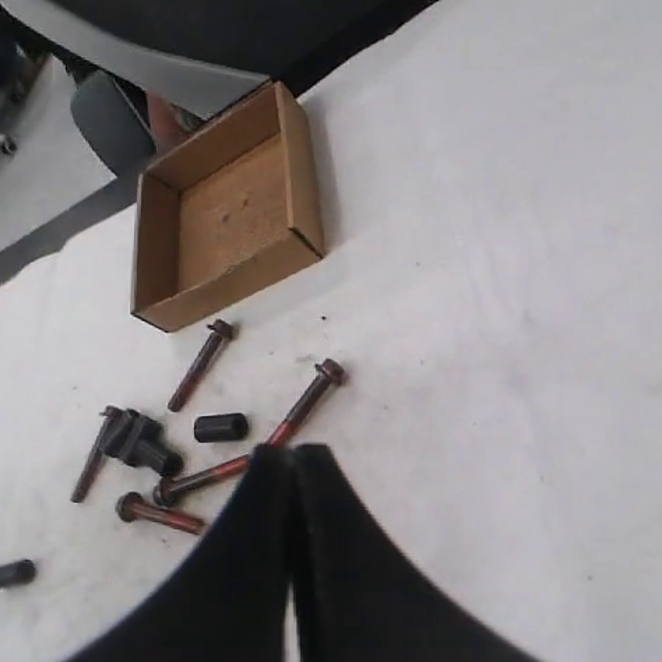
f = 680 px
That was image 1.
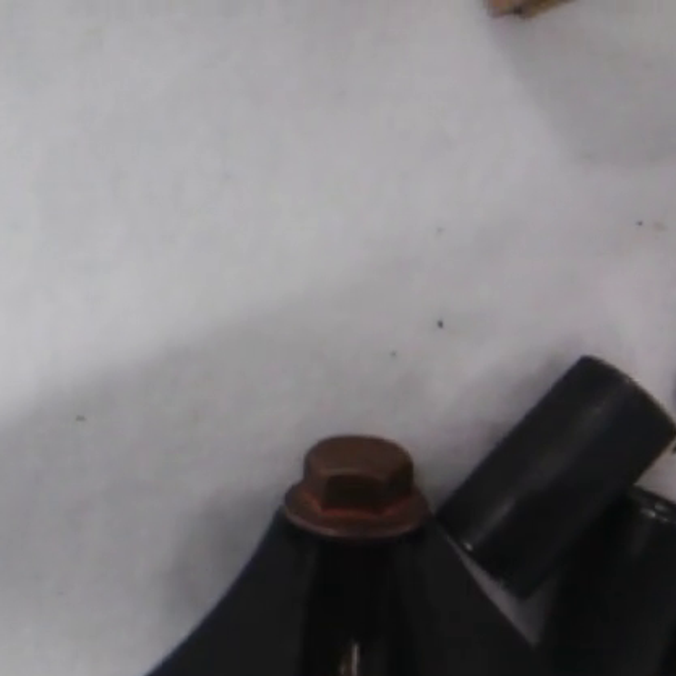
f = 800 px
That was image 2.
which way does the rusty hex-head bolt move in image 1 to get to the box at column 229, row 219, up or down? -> Up
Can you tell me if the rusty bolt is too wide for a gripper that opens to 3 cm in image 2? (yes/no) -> No
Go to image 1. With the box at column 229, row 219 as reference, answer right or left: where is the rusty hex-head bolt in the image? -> Right
